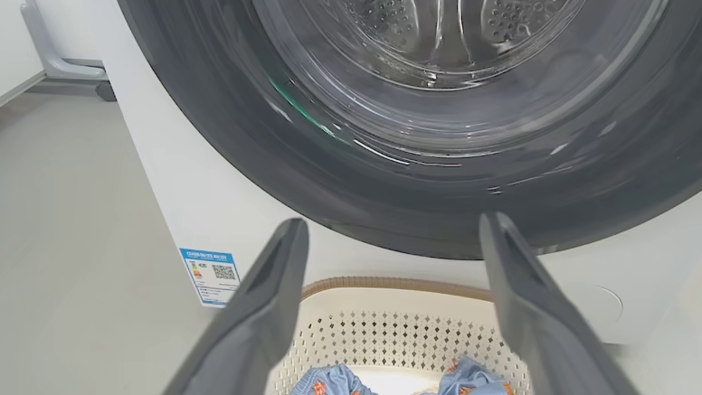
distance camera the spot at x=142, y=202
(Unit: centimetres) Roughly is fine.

86

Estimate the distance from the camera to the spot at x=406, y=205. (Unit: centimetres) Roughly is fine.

42

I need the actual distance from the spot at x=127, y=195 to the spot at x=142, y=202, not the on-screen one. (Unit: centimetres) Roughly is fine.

4

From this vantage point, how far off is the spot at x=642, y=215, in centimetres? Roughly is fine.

37

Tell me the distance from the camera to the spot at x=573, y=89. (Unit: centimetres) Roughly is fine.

36

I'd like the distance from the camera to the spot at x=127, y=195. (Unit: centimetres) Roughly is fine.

87

